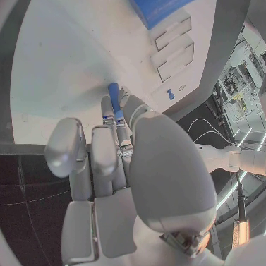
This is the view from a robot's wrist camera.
> Give the 3D distance separating point (x=219, y=162) and point (x=90, y=75).
560 mm
> Is point (x=217, y=128) or is the small blue peg seen at (x=115, y=102) the farther one from the camera?
point (x=217, y=128)
> is point (x=187, y=30) closer than 200 mm to the camera
(Y/N)
Y
> So how far is point (x=217, y=128) from the small blue peg seen at (x=115, y=102)?
814 mm
> Is it more than 66 mm from the camera to point (x=176, y=48)? (Y/N)
Y
> Report the depth value at point (x=147, y=80).
163 mm
